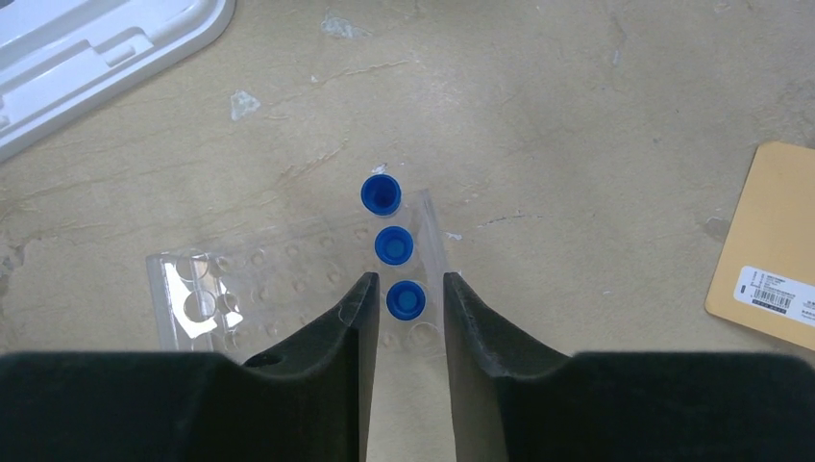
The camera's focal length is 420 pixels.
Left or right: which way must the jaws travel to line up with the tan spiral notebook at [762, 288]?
right
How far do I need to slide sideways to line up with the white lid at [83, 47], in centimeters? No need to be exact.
left 17
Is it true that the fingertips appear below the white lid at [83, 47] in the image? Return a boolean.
true
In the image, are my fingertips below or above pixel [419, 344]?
above
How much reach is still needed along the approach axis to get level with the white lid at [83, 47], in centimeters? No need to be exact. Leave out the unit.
13
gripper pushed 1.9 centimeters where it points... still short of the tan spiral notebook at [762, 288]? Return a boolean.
true
